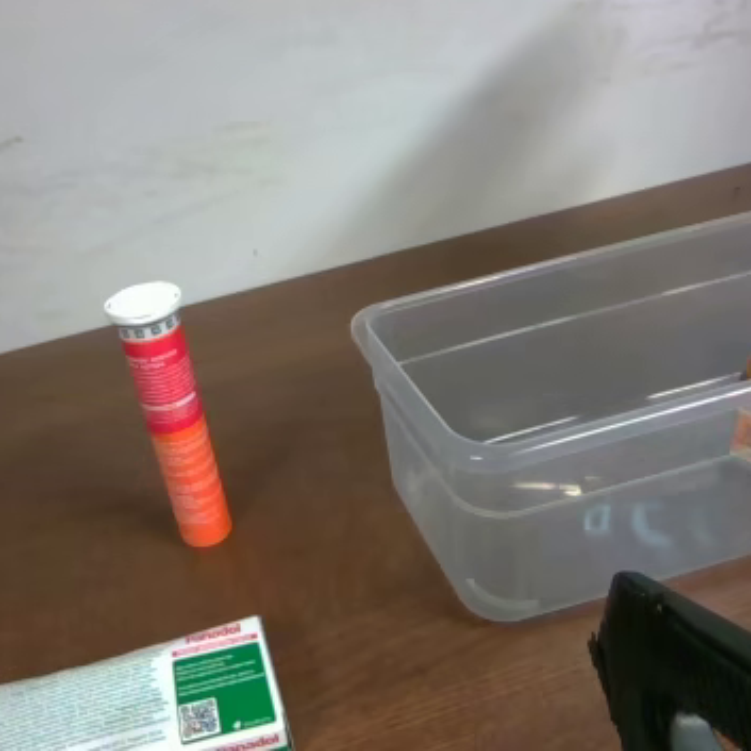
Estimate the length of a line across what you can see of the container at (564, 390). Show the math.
True size ≈ 16.1 cm
Opposite edges: (646, 240), (727, 557)
Size in the image = √((727 − 646)² + (557 − 240)²) = 327 px
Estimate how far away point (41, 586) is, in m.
0.35
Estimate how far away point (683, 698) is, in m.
0.08
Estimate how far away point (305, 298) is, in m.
0.61
